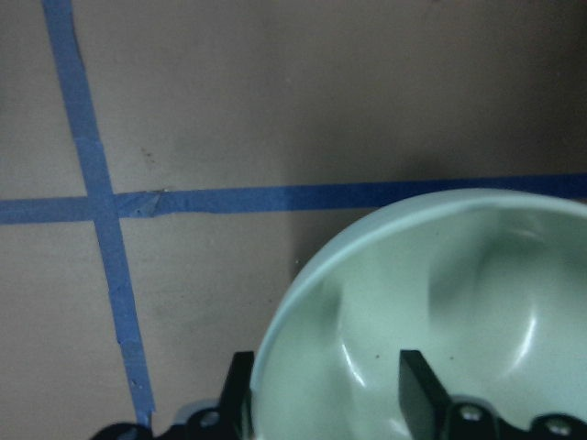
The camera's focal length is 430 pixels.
1. depth from camera for point (239, 83)
(Unit: centimetres) No need to be exact. Just the number.
15
2. Point (150, 52) or point (290, 248), which one's closer?
point (150, 52)
3. At what distance from the camera does the mint-green bowl at (458, 292) appear, in centimetres? No need to be exact. Just the number.
17
4. camera to point (84, 176) distance pls
(Unit: centimetres) No need to be exact. Just the number.
16
5. What's the camera's distance to point (6, 191), in centimetres? No need to be exact. Just the number.
16
6. Tell me the distance from the viewpoint to point (42, 151). (Unit: centimetres) No need to be exact. Just the number.
16
7. How long would a straight line from the mint-green bowl at (458, 292) to point (64, 315) be, in centimetres? No need to be exact. Just the number.
17
8. Tell me if point (64, 315) is nearer to the camera than 10 cm. True or false?
false
